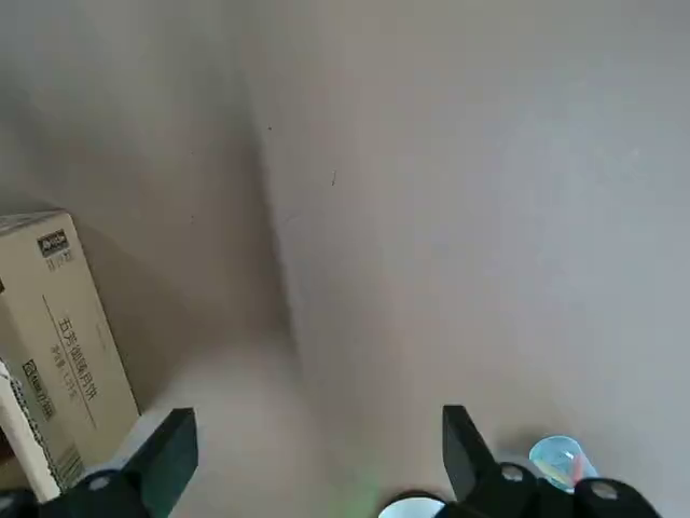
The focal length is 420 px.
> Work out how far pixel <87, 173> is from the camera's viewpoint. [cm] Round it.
The depth is 53 cm.
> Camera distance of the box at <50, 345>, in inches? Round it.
It's about 19 in away.
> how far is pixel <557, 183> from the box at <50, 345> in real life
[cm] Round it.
Around 64 cm.
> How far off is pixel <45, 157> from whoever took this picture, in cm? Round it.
The camera is 52 cm from pixel <45, 157>.
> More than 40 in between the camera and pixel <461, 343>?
no
